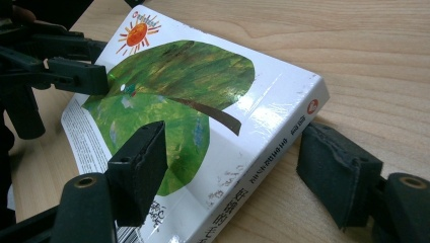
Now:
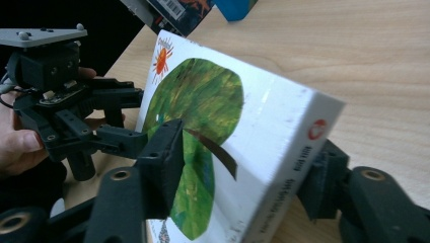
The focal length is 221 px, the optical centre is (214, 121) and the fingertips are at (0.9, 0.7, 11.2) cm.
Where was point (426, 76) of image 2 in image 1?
[387, 44]
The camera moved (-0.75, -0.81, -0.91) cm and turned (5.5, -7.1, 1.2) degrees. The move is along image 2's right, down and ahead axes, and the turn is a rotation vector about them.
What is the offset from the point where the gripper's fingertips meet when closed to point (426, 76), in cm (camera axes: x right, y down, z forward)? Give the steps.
Match in image 1: (387, 44)
Lens distortion: small
Corrected for the turn = (387, 44) rotated by (-5.5, 7.1, -1.2) degrees = (428, 56)
Parallax in y = 56 - 76 = -20 px
Pixels from centre = 56 - 121 = -65 px
Depth = (focal length · move down - pixels from centre · move ahead) / parallax = (221 · (-0.81) - (-65) · (-0.91)) / (-20) = (-179.01 - 59.15) / (-20) = -238.16 / (-20) = 11.9 cm
Right of the camera = (x - centre x) · depth / focal length = (426 - 214) · 11.9 / 221 = 11.4 cm
Down from the camera = (y - centre y) · depth / focal length = (76 - 121) · 11.9 / 221 = -2.4 cm
From the fingertips = (right, down, depth) - fingertips = (11.4, -2.4, 11.9) - (0.9, 0.7, 11.2) = (10.5, -3.1, 0.7) cm
Between the fingers? no
